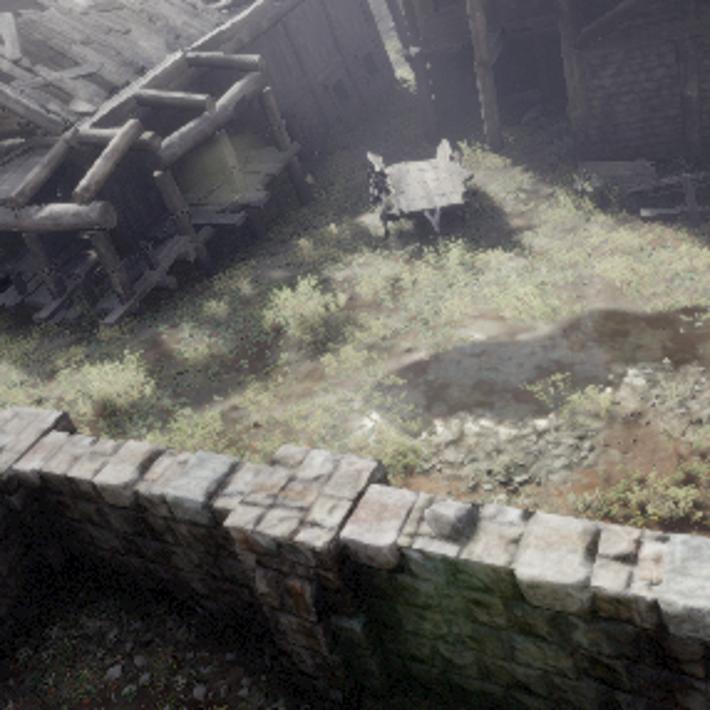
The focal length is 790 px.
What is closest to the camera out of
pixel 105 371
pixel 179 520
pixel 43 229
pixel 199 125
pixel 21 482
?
pixel 179 520

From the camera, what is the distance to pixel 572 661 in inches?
306

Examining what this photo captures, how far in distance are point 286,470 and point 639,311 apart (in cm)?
859

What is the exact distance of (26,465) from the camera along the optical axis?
10342mm

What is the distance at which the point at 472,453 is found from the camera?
1252 centimetres

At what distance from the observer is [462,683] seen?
8.82 m

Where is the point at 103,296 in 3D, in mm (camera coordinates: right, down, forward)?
(-6055, -1447, 18432)

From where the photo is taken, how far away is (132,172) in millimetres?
19993

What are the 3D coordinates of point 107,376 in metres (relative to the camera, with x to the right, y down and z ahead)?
(-4.97, 0.37, 15.58)

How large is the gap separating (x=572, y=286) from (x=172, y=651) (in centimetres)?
1008

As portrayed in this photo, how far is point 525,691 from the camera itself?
841 centimetres

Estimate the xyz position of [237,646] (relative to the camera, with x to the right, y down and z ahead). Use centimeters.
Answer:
(-152, 358, 1026)

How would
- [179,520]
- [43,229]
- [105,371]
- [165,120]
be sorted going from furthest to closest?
[165,120]
[43,229]
[105,371]
[179,520]

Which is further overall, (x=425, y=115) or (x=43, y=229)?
(x=425, y=115)

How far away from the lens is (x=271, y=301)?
666 inches

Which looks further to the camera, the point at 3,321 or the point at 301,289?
the point at 3,321

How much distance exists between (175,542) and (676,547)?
18.3 ft

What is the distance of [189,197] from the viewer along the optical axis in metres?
20.9

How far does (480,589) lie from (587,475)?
14.7 ft

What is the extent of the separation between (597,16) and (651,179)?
4.14 m

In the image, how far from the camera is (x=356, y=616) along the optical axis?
334 inches

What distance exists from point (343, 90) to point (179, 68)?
26.7 ft

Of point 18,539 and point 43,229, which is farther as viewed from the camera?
point 43,229
